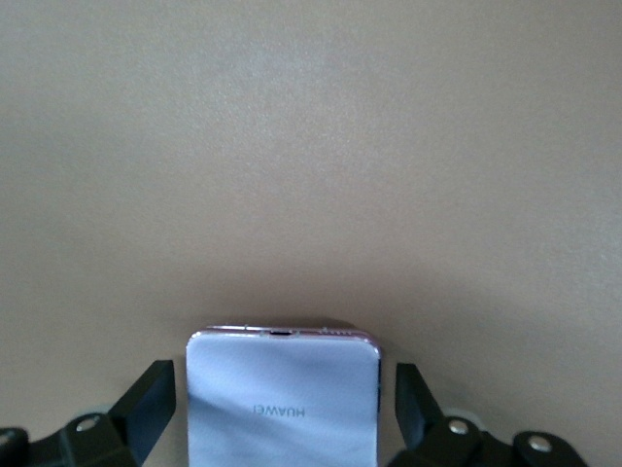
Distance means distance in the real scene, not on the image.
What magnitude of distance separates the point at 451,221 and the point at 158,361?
0.128 metres

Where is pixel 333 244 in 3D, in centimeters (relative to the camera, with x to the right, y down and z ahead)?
(0.8, 0.4, 15.4)

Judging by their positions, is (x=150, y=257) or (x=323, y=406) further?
(x=150, y=257)

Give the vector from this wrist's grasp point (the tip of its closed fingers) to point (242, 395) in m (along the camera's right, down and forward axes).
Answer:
(-0.015, -0.002, -0.029)

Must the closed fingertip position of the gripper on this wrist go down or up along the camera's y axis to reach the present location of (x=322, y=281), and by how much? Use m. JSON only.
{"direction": "up", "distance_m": 0.041}

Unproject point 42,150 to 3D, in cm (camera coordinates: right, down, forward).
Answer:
(-11.3, -3.5, 15.5)

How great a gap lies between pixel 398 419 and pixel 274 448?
47 millimetres

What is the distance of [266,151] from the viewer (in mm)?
152

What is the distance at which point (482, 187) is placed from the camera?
15.0cm

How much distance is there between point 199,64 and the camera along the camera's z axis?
15.1cm

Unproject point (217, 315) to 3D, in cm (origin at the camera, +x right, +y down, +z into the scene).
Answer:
(-4.0, 3.4, 15.7)

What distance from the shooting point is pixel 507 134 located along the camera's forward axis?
14.9 centimetres

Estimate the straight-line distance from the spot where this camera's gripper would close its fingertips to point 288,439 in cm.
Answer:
3.2

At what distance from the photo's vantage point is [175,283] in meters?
0.157

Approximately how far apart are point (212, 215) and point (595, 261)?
0.514 ft

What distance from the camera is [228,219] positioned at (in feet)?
0.507

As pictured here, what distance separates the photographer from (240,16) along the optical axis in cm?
14.9

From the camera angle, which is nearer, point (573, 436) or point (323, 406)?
point (323, 406)

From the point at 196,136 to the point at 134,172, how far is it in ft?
0.099

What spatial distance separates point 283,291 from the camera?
15.5 centimetres

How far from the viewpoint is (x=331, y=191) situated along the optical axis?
0.500 ft

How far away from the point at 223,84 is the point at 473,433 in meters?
0.149

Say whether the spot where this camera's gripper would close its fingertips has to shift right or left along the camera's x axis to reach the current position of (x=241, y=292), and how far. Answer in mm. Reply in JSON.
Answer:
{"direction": "left", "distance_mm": 19}

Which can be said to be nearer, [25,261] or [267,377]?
[267,377]

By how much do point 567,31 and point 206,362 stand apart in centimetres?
18.6
